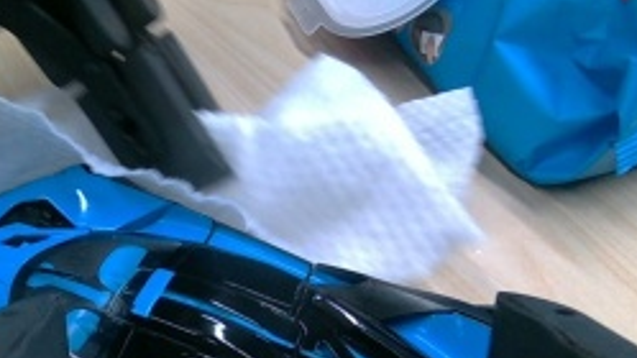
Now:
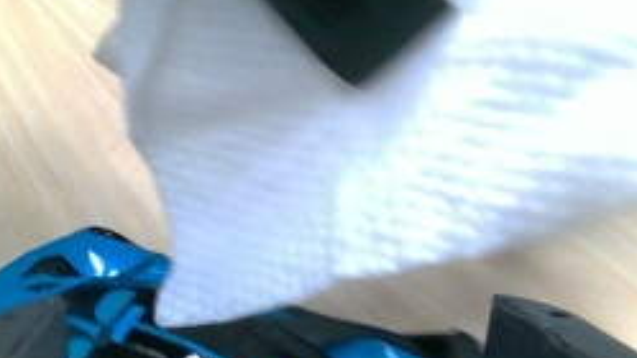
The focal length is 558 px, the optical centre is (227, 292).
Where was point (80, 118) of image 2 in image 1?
hidden
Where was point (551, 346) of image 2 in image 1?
on the gripper
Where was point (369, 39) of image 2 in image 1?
moved
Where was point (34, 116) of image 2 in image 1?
hidden
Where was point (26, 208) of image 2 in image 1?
hidden
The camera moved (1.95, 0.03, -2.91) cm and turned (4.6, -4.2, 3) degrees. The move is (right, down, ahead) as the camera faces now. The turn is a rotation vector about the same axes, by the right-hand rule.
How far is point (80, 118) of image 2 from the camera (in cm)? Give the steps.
Match in image 1: hidden, so can't triangulate
Depth ≈ 25.6 cm
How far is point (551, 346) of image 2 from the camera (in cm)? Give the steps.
Match in image 1: it moves with the camera, so can't triangulate
Depth ≈ 7.1 cm
